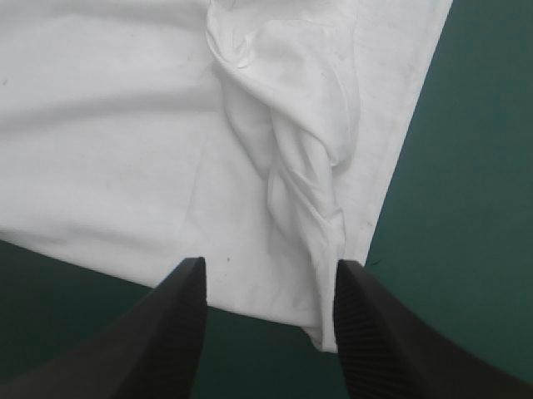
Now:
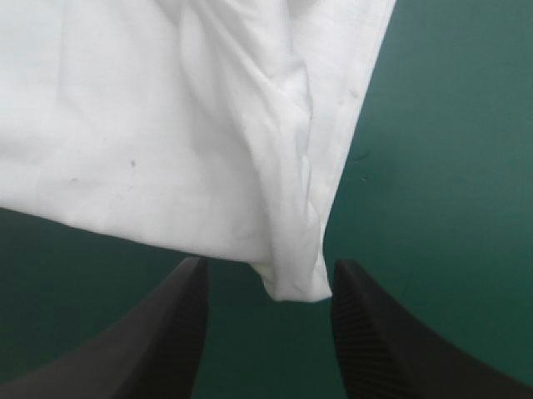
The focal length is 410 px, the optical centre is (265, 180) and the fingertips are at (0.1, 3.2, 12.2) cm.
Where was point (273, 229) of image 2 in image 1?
[323, 304]
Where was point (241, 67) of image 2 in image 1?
[308, 211]
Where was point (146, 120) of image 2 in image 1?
[240, 233]
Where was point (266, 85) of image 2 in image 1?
[322, 221]
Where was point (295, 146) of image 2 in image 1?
[337, 255]
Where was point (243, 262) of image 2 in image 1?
[299, 326]
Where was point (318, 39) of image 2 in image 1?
[347, 190]
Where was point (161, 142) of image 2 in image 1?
[250, 245]
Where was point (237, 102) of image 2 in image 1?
[304, 229]
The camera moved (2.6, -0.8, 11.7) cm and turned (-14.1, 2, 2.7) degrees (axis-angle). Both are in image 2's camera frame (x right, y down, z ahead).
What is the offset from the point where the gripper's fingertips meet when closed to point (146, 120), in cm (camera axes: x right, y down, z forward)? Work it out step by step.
Match in image 1: (240, 233)
Lens distortion: small
Corrected for the turn = (240, 233) rotated by (14.1, -2, -2.7) degrees = (226, 133)
Parallax in x = 226 − 146 = 80 px
Pixels from centre = 226 − 265 = -39 px
Depth = (focal length × move right − pixels from centre × move ahead) ÷ parallax = (410 × 2.6 − (-39) × 11.7) ÷ 80 = (1066 − (-456.3)) ÷ 80 = 1522.3 ÷ 80 = 19.0 cm
Right of the camera = (x − centre x) × depth ÷ focal length = (146 − 265) × 19.0 ÷ 410 = -5.5 cm
Down from the camera = (y − centre y) × depth ÷ focal length = (120 − 180) × 19.0 ÷ 410 = -2.8 cm
Offset = (right, down, depth) − fingertips = (-5.5, -2.8, 19.0) − (0.1, 3.2, 12.2) = (-5.6, -6.0, 6.8) cm
Is that point where the fingertips would close? no
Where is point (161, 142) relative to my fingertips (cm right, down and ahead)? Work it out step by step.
Match in image 1: (250, 245)
Lens distortion: small
Corrected for the turn = (250, 245) rotated by (14.1, -2, -2.7) degrees = (236, 144)
Parallax in x = 236 − 161 = 75 px
Pixels from centre = 236 − 265 = -29 px
Depth = (focal length × move right − pixels from centre × move ahead) ÷ parallax = (410 × 2.6 − (-29) × 11.7) ÷ 75 = (1066 − (-339.3)) ÷ 75 = 1405.3 ÷ 75 = 18.7 cm
Right of the camera = (x − centre x) × depth ÷ focal length = (161 − 265) × 18.7 ÷ 410 = -4.7 cm
Down from the camera = (y − centre y) × depth ÷ focal length = (142 − 180) × 18.7 ÷ 410 = -1.7 cm
Offset = (right, down, depth) − fingertips = (-4.7, -1.7, 18.7) − (0.1, 3.2, 12.2) = (-4.8, -4.9, 6.5) cm
Is that point where the fingertips would close? no
